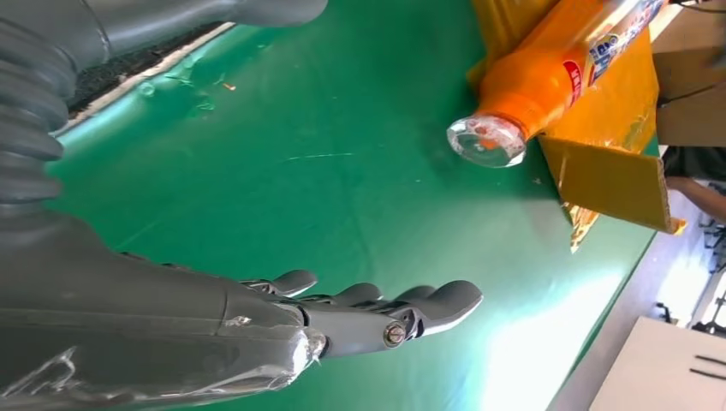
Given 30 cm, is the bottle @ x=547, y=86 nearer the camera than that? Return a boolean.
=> True
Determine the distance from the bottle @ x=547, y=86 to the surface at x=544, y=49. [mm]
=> 33 mm
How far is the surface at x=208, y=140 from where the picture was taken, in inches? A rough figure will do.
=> 7 in
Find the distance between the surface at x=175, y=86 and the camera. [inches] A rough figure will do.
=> 6 in
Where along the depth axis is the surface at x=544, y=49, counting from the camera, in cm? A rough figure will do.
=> 27 cm
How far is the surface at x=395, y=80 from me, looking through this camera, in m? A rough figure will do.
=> 0.24 m
